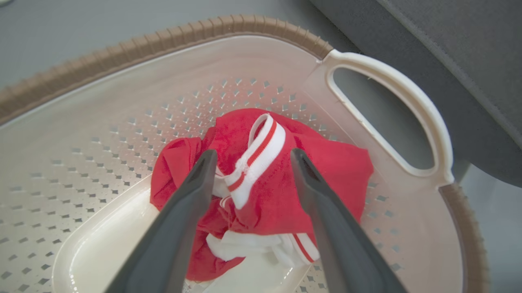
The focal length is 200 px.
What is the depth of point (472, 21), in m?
0.189
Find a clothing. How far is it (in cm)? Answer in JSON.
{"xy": [256, 222], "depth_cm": 12.8}
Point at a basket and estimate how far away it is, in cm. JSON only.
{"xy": [93, 115], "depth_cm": 11.6}
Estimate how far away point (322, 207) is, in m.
0.069
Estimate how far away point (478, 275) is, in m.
0.100
